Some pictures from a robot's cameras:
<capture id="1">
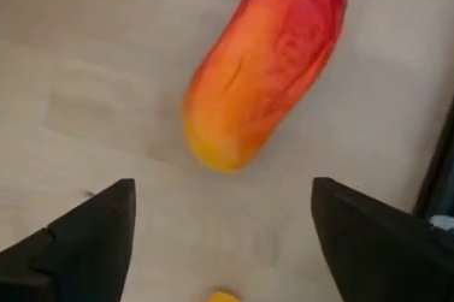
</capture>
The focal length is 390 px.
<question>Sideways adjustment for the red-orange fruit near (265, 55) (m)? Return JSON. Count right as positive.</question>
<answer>{"right_m": 0.027}</answer>
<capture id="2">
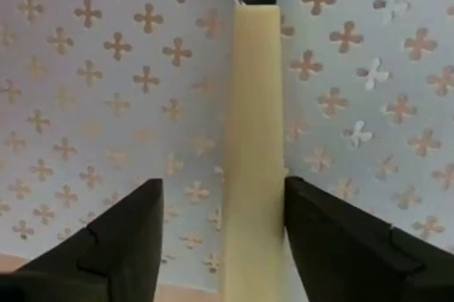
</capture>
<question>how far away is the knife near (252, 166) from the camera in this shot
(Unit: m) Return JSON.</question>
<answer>{"value_m": 0.096}</answer>
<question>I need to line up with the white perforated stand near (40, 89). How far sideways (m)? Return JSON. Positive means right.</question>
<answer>{"right_m": -0.051}</answer>
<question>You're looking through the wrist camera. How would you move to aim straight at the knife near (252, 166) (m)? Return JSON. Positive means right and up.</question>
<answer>{"right_m": 0.006, "up_m": 0.013}</answer>
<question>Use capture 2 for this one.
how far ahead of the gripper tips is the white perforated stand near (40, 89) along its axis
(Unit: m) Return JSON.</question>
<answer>{"value_m": 0.009}</answer>
